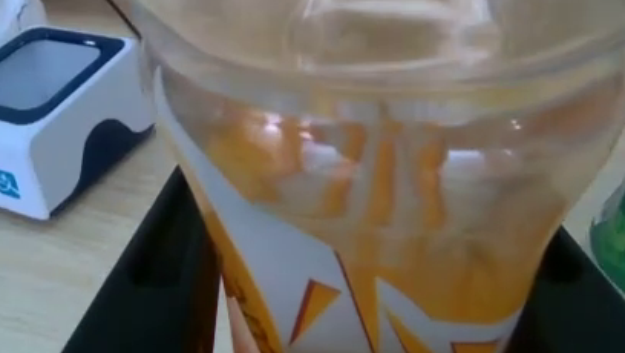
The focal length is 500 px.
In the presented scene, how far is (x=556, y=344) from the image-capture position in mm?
73

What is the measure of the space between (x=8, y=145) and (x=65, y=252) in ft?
0.212

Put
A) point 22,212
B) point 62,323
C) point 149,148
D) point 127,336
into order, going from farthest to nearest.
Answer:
1. point 149,148
2. point 22,212
3. point 62,323
4. point 127,336

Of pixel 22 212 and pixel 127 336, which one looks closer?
pixel 127 336

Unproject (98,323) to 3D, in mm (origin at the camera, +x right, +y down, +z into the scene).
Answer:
(-32, 22, 75)

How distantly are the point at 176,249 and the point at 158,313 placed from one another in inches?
0.63

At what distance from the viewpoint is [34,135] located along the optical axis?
25.9 centimetres

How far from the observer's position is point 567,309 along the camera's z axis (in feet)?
0.257

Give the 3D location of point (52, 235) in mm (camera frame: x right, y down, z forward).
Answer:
(-148, 33, 285)

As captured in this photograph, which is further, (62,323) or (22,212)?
(22,212)

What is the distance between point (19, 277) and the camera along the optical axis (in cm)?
26.4

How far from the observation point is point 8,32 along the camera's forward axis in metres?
0.394

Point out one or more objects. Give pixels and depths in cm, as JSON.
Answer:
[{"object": "scanner", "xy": [28, 115], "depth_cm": 26.9}]

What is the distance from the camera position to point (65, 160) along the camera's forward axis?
0.928 ft

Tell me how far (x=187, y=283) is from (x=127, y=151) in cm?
27.4

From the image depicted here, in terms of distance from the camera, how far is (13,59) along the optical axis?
0.317 meters

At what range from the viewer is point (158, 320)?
76 millimetres

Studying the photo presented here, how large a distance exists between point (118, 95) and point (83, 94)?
0.102 feet
